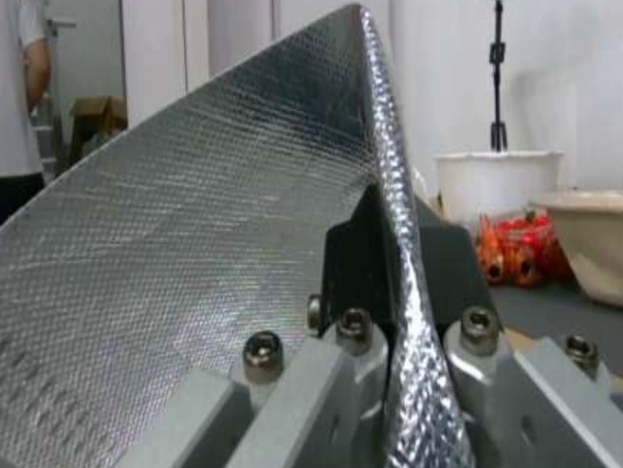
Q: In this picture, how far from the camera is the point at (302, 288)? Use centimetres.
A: 18.6
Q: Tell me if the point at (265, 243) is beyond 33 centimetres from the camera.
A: no
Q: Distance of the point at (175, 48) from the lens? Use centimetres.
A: 134.2
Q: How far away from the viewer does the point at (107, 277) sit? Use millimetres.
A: 178
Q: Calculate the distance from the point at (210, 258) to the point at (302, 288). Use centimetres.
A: 3.7
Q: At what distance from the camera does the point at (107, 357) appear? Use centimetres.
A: 18.0
